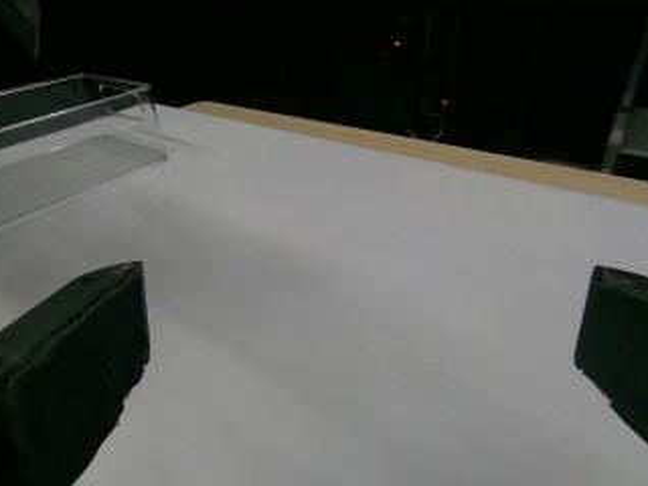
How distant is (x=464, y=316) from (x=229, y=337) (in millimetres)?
131

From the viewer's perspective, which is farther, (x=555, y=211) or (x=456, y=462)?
(x=555, y=211)

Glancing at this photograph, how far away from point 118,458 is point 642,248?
0.322 m

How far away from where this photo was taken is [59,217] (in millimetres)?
380

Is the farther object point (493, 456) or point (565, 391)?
point (565, 391)

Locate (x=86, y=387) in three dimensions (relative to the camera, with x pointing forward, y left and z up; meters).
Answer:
(0.069, 0.038, -0.023)

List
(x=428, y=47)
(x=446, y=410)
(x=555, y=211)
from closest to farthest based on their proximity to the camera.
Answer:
(x=446, y=410) < (x=555, y=211) < (x=428, y=47)

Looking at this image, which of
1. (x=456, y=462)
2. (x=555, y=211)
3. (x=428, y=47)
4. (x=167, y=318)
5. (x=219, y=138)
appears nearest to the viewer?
(x=456, y=462)

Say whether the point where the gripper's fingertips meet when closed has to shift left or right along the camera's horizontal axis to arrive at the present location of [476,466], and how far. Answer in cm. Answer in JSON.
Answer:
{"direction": "right", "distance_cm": 5.4}

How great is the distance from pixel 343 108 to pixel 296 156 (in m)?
1.341

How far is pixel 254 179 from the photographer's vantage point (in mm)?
416

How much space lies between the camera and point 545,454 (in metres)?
0.177

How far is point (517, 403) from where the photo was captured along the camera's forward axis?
19.7cm

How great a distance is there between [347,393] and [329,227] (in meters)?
0.150

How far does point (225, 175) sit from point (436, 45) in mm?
1376

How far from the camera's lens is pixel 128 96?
417mm

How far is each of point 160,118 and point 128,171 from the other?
7.27 inches

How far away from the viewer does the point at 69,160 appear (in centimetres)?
47.7

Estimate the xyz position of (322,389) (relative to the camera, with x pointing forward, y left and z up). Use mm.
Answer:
(211, 1, -71)

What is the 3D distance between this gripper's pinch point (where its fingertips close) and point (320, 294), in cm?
15.9

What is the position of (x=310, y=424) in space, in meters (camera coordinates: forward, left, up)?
(0.196, 0.006, -0.081)

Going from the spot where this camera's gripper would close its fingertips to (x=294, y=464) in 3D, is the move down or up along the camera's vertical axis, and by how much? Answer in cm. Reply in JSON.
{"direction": "down", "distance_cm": 8.3}

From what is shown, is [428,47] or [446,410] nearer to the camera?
[446,410]

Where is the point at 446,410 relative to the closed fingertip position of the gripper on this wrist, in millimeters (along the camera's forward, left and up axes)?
(84, -48, -66)

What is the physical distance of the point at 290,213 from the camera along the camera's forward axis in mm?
356

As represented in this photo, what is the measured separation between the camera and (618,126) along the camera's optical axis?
138.9 centimetres

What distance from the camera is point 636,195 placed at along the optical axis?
0.363 metres
